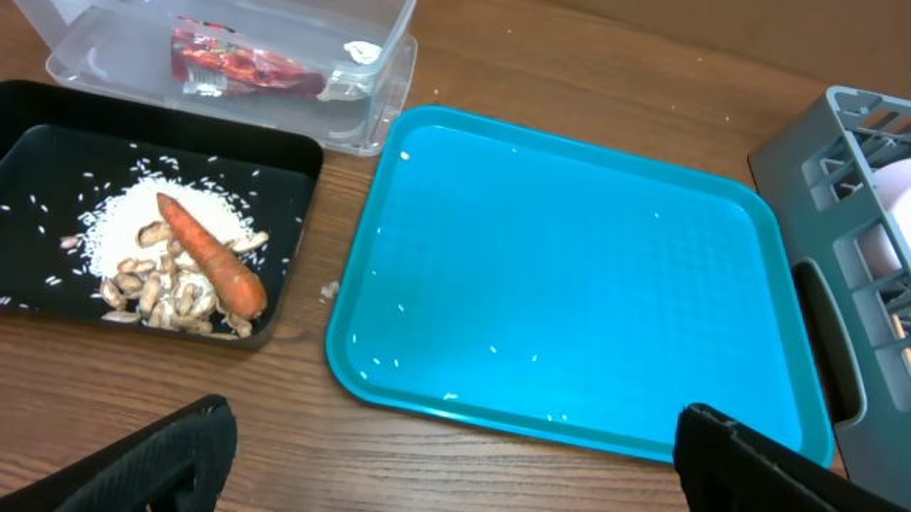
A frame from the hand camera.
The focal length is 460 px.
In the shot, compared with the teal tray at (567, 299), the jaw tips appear lower.
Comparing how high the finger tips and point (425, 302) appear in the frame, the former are lower.
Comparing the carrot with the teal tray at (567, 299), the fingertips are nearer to the carrot.
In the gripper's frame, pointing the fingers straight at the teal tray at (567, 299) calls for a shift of 9.6 cm to the right and 13.8 cm down.
